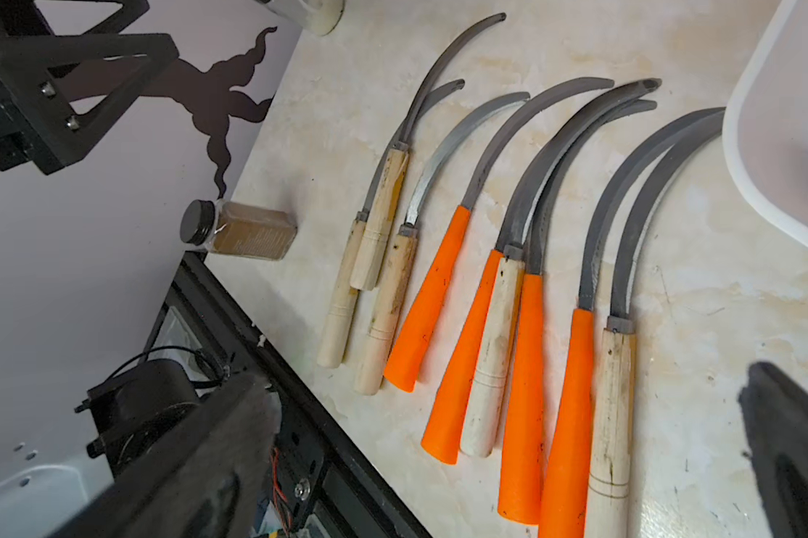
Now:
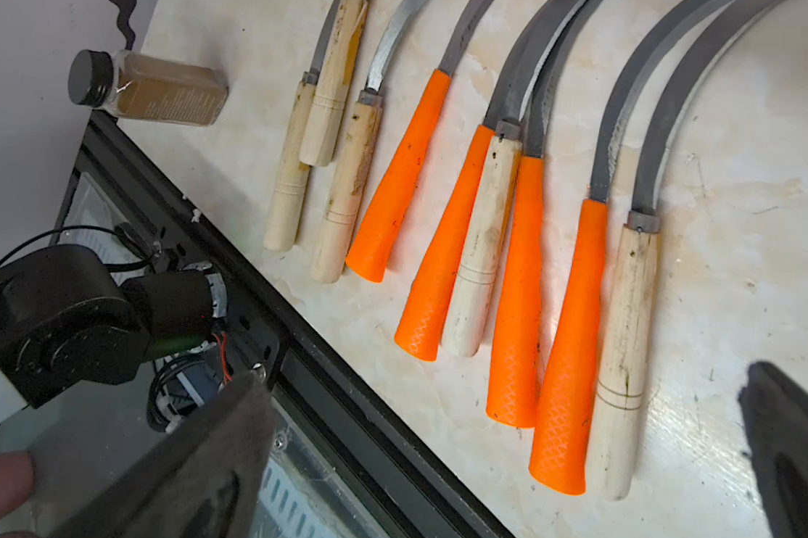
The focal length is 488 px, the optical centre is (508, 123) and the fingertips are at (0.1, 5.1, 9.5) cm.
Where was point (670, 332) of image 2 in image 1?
[650, 426]
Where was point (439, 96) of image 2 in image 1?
[462, 227]
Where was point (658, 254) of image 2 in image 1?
[634, 353]
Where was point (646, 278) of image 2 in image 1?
[622, 373]
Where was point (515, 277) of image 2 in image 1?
[521, 381]
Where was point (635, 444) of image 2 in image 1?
[624, 536]
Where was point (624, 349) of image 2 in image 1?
[607, 438]
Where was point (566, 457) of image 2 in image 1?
out of view
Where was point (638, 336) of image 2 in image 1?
[619, 427]
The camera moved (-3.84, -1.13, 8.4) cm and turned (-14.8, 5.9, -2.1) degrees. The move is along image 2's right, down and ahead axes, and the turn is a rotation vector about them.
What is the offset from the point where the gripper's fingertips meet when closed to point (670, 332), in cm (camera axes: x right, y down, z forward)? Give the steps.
Same point in image 1: (650, 426)
Lens distortion: small
With the camera's turn undone = (650, 426) rotated by (14.8, -5.9, 2.1) degrees = (577, 271)
Disparity in x = 577 - 670 = -93 px
Pixels from centre = 577 - 508 = 69 px
Depth = (focal length * move right - pixels from centre * move ahead) / disparity = (488 * (-3.84) - 69 * 8.4) / (-93) = (-1873.92 - 579.6) / (-93) = -2453.52 / (-93) = 26.4 cm
Right of the camera ≈ 8.8 cm
Down from the camera ≈ 10.5 cm
From the fingertips = (right, down, depth) - fingertips = (8.8, 10.5, 26.4) - (0.1, 5.1, 9.5) = (8.7, 5.4, 16.9) cm
Between the fingers? no
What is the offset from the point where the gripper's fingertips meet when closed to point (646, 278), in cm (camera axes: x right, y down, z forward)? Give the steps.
Same point in image 1: (622, 373)
Lens distortion: small
With the camera's turn undone = (622, 373) rotated by (14.8, -5.9, 2.1) degrees = (556, 229)
Disparity in x = 556 - 646 = -90 px
Pixels from centre = 556 - 508 = 48 px
Depth = (focal length * move right - pixels from centre * move ahead) / disparity = (488 * (-3.84) - 48 * 8.4) / (-90) = (-1873.92 - 403.2) / (-90) = -2277.12 / (-90) = 25.3 cm
Right of the camera ≈ 7.1 cm
Down from the camera ≈ 7.5 cm
From the fingertips = (right, down, depth) - fingertips = (7.1, 7.5, 25.3) - (0.1, 5.1, 9.5) = (7.0, 2.4, 15.8) cm
Between the fingers? no
